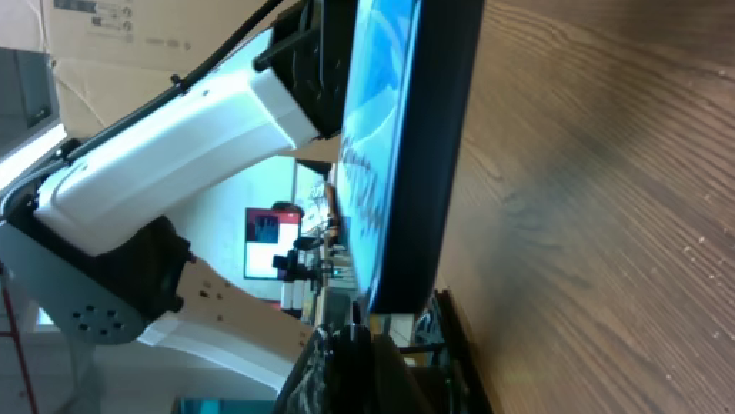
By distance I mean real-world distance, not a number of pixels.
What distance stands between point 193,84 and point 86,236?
12.7 cm

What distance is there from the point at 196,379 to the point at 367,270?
512.9 centimetres

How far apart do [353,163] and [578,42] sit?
1.128 feet

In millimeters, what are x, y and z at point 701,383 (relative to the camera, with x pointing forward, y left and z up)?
(242, -173, -91)

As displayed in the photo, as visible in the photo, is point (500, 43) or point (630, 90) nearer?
point (630, 90)

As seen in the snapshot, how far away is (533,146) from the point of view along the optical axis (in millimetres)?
428

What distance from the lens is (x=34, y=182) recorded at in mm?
309

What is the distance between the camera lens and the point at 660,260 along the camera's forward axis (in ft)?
0.897

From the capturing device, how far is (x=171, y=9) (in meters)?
0.788

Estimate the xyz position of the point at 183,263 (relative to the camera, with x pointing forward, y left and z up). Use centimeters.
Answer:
(38.0, 15.1, -4.6)

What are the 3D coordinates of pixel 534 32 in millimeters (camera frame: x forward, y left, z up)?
(437, -161, 168)

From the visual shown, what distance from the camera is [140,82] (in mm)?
822

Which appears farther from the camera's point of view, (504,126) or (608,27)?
(504,126)

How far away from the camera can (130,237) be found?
12.43 inches

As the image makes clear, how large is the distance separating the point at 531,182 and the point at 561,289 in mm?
104

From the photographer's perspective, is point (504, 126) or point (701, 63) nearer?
point (701, 63)

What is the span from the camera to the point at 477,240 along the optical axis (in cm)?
54.3

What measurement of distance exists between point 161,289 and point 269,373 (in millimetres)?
126

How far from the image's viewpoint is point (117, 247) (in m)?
0.338

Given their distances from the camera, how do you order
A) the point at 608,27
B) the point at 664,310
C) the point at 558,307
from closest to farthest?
the point at 664,310 → the point at 608,27 → the point at 558,307

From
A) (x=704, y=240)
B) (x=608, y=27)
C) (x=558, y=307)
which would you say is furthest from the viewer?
(x=558, y=307)

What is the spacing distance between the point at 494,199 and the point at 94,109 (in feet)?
2.360

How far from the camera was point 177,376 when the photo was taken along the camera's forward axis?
180.00 inches
